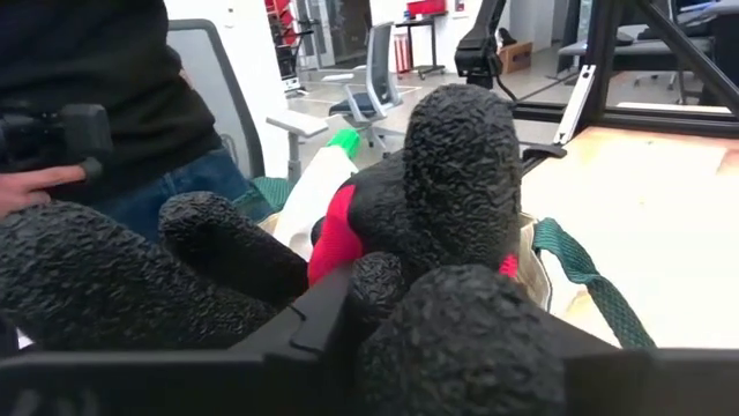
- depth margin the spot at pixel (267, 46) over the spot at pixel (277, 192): 2.406 m
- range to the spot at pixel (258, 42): 2.547 m
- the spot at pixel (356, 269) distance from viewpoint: 0.083 m
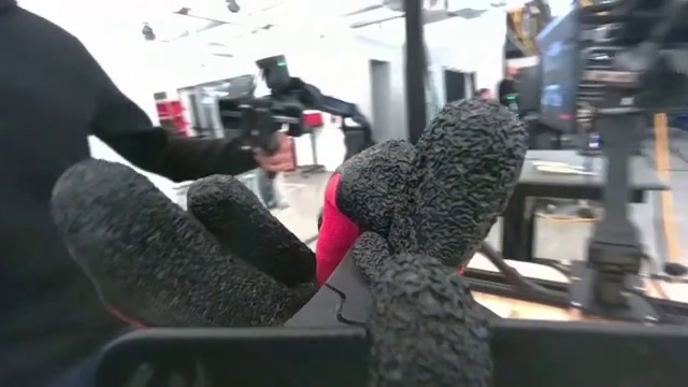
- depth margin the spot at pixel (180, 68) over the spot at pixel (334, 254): 5.521 m
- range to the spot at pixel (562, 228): 3.154 m
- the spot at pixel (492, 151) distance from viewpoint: 0.074 m
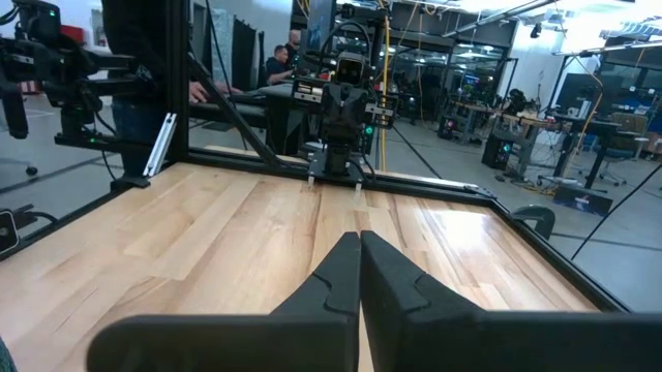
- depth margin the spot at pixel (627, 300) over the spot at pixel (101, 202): 1.608 m
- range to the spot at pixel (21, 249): 0.382 m
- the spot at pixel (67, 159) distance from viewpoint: 2.916 m
